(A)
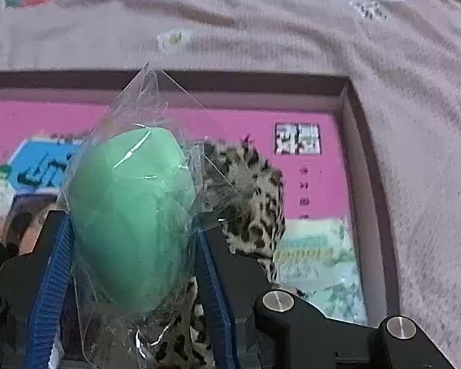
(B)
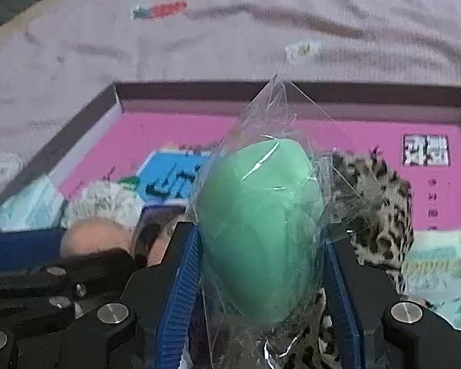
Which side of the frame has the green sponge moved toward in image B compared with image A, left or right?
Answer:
right
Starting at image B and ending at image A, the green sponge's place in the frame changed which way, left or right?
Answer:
left
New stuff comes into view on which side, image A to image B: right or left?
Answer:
left
